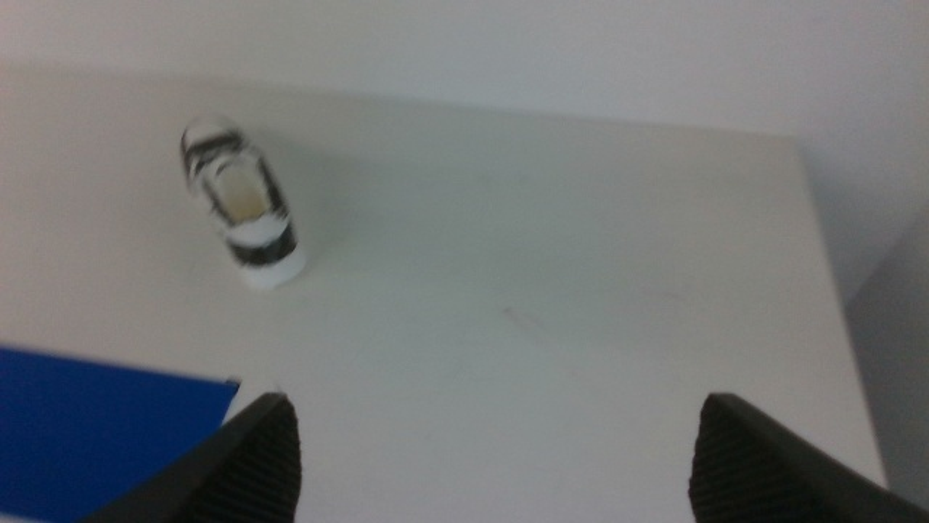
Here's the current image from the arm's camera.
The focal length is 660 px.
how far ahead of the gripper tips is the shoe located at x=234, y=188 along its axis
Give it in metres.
approx. 0.306m
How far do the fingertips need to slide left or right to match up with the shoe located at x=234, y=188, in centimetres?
left: 15.4cm
